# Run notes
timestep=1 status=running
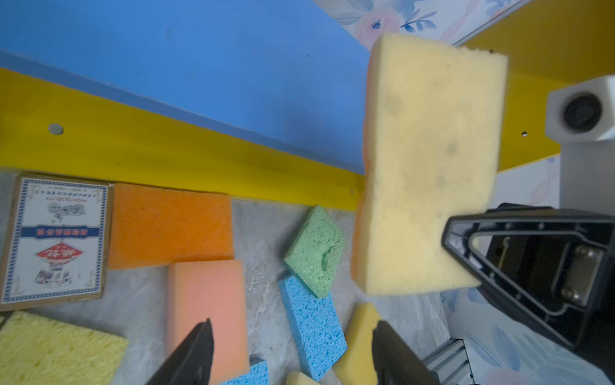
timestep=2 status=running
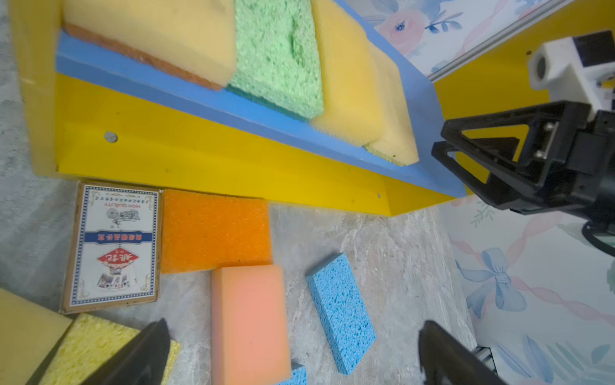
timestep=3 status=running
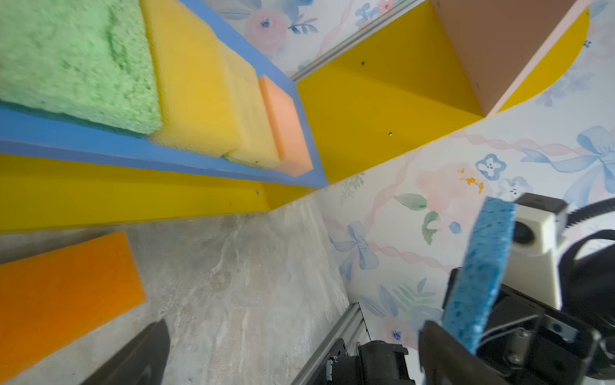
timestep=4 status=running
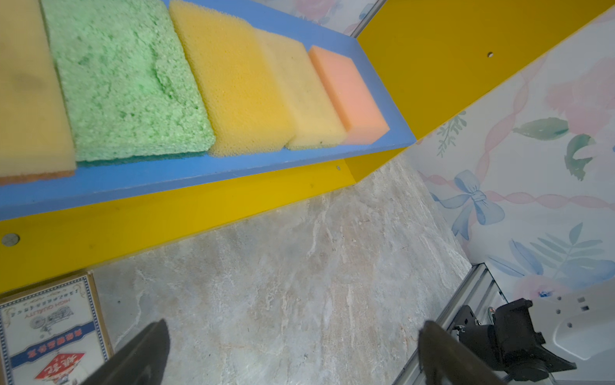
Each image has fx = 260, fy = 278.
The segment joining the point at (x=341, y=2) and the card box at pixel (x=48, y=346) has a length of 85.2 centimeters.
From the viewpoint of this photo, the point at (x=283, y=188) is 38.7 centimeters away.
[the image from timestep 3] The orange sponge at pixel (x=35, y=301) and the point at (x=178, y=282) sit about 13.6 centimeters from each other.
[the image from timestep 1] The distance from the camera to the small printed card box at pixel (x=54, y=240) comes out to 18.3 centimeters.
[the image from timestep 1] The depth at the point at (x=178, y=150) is 27.7 centimeters.
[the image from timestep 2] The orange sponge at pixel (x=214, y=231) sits 25.3 centimeters from the camera.
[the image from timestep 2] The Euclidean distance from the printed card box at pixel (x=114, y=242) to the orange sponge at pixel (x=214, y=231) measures 8.3 centimeters.
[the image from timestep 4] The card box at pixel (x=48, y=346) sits 17.6 centimeters from the camera.
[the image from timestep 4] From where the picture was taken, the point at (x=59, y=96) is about 11.5 centimeters away.
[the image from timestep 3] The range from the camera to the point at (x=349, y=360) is 50.9 centimeters.
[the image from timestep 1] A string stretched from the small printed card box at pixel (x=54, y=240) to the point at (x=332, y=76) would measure 29.1 centimeters.
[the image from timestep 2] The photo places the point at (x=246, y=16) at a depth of 15.1 centimeters.
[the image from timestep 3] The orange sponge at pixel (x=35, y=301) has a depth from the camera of 18.0 centimeters.
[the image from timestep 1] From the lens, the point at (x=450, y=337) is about 66.4 centimeters away.
